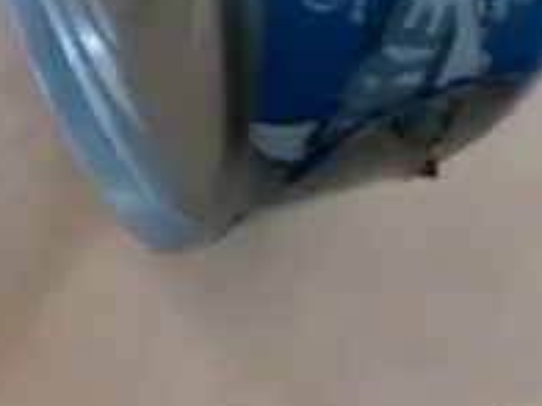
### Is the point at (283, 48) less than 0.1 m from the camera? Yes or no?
yes

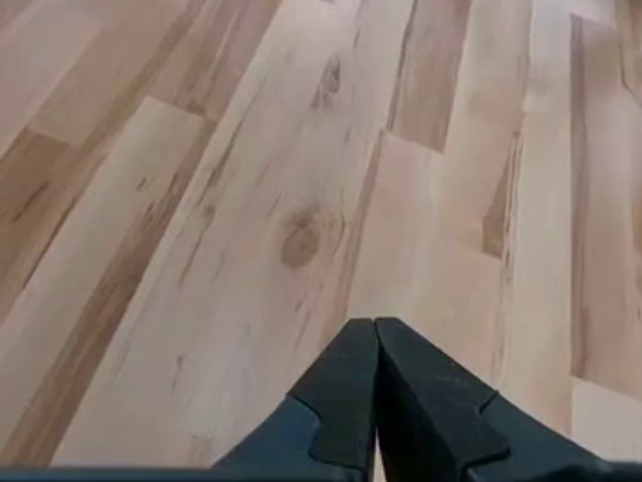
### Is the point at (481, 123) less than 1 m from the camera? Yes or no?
yes

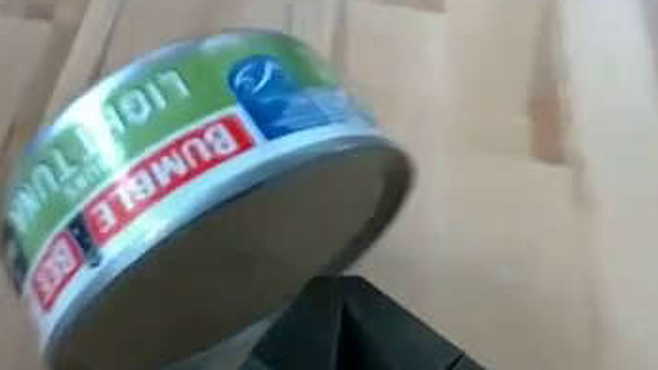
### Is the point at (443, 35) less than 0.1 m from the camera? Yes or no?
no

